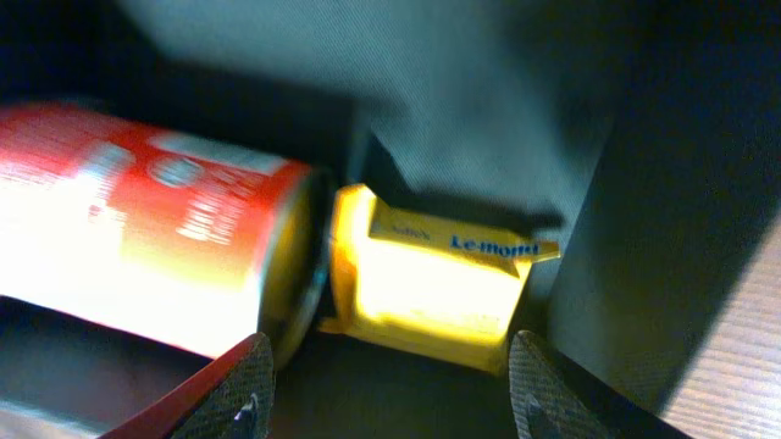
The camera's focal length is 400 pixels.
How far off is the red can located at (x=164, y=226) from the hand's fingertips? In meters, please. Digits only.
0.068
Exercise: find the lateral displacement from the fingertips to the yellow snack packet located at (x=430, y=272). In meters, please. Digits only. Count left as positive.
-0.014
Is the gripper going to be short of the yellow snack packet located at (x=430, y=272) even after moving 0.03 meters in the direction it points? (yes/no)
Yes.
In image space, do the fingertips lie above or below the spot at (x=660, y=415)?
Above.
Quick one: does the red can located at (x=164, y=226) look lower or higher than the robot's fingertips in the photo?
Higher.
